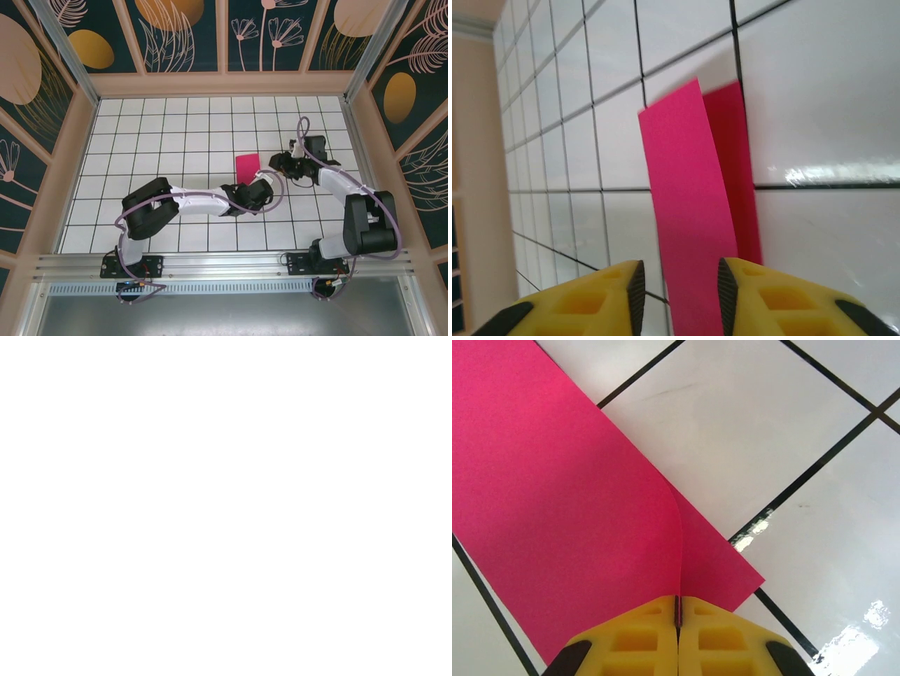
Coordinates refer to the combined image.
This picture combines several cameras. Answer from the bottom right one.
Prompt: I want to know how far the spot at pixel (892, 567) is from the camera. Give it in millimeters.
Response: 116 mm

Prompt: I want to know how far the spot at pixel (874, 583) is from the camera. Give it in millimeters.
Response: 115 mm

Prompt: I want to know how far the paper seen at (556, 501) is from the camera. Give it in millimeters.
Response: 135 mm

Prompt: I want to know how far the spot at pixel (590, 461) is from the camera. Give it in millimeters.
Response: 139 mm

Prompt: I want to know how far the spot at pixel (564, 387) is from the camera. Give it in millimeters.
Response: 151 mm

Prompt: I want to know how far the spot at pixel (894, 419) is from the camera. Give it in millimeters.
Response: 130 mm

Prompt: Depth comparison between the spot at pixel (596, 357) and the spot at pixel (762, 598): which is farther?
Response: the spot at pixel (596, 357)

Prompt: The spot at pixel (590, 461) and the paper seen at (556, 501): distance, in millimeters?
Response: 25 mm

